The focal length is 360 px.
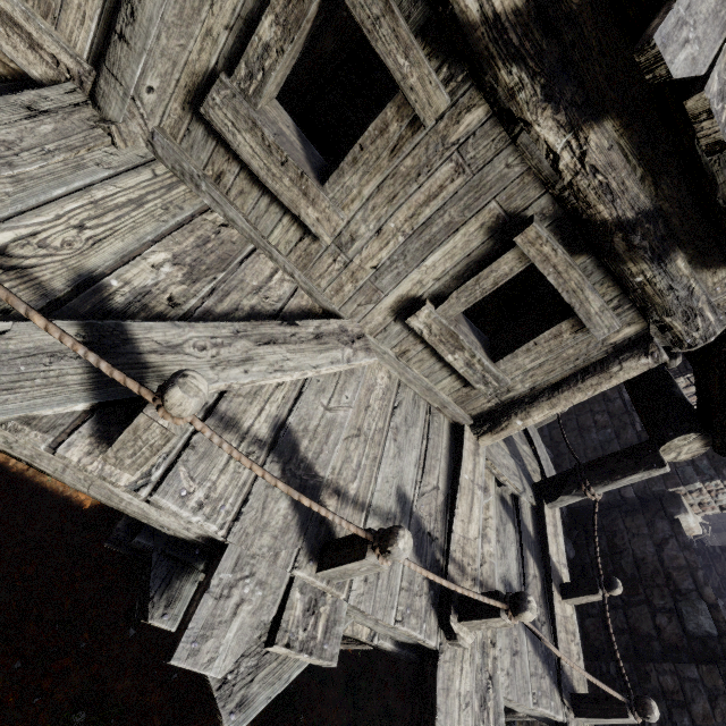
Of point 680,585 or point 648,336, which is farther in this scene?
point 680,585

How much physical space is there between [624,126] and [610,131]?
0.08 meters

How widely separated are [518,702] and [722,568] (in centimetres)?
1196

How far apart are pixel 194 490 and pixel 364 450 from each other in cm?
155

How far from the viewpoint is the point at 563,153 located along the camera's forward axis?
2514mm

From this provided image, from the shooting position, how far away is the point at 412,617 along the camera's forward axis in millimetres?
2945

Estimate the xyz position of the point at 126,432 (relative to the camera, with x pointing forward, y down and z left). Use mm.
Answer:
(1750, 336, 1140)

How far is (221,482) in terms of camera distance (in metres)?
2.31

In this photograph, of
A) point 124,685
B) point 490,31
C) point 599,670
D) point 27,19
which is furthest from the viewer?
point 599,670

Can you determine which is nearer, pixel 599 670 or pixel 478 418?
pixel 478 418

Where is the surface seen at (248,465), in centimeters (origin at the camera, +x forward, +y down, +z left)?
(194, 55, 61)

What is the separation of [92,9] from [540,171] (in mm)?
3329

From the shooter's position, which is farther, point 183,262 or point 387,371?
point 387,371

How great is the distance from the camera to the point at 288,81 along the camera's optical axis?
26.4 feet

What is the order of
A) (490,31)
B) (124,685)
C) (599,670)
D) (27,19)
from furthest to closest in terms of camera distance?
(599,670) → (124,685) → (27,19) → (490,31)

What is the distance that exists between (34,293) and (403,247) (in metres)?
2.60

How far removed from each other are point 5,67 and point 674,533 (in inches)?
504

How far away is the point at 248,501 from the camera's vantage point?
7.82 feet

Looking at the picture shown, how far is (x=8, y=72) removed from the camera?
9.18 feet

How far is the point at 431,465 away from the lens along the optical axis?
392cm

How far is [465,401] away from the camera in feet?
14.4

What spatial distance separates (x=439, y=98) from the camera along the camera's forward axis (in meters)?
2.47

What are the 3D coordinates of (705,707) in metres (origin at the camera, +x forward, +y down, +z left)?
(6.11, 5.79, -5.75)
